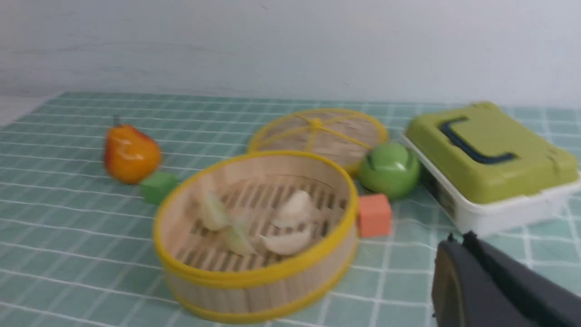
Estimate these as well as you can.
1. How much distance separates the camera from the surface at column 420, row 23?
68.3 cm
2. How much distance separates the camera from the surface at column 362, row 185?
52.0 cm
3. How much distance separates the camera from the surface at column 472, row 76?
70.2 cm
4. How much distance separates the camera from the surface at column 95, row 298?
45.6 cm
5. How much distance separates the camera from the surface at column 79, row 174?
69.7 cm
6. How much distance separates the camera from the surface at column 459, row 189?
44.0 cm
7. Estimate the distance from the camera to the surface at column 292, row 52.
79.3 cm
